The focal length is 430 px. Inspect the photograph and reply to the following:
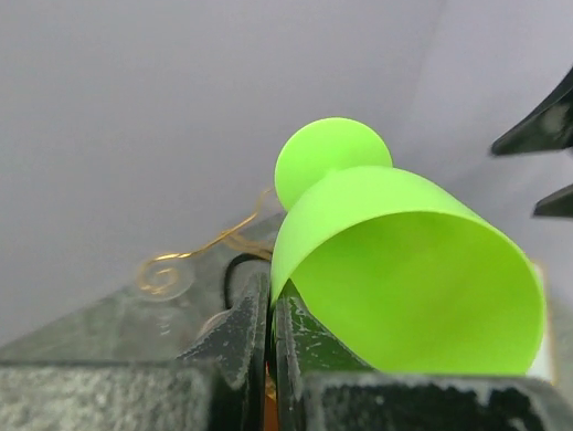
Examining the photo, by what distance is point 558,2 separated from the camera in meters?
0.734

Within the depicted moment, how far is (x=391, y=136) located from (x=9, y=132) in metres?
0.844

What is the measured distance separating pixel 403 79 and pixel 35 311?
2.791ft

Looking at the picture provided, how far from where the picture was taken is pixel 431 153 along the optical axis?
1027 millimetres

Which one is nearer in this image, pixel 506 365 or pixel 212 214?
pixel 506 365

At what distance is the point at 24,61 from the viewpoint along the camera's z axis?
0.456 metres

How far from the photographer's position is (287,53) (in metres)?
0.698

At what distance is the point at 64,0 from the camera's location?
0.449 meters

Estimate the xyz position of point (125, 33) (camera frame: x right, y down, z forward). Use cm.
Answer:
(-19.1, -21.5, 51.1)

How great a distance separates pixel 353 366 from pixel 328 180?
98 mm

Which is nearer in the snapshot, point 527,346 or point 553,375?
point 527,346

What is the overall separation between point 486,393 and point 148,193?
0.691 m

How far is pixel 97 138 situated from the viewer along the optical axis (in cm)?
56.6

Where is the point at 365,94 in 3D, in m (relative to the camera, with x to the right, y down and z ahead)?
(0.165, -0.251, 0.909)

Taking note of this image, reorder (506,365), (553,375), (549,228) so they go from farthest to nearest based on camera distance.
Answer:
(549,228)
(553,375)
(506,365)

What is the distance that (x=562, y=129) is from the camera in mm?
404

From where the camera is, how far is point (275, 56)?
2.244ft

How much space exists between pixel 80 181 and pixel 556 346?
0.856 m

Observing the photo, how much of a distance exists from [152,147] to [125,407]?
63.9cm

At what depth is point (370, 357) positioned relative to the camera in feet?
0.566

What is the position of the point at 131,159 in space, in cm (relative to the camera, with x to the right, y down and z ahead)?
(-22.4, -8.1, 62.2)

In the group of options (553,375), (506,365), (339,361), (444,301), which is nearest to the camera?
(339,361)
